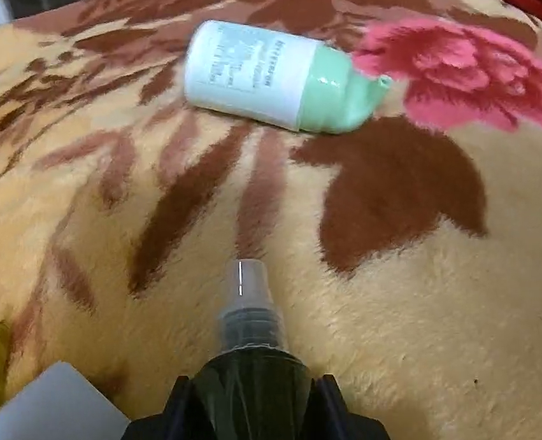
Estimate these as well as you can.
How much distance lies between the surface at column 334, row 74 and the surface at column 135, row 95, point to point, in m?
0.128 m
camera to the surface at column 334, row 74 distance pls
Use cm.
16.7 cm
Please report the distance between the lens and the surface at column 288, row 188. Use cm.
17.0 cm
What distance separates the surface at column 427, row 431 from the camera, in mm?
97 mm
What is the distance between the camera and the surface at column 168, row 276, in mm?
141 mm
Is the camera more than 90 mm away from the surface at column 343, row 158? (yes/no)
yes
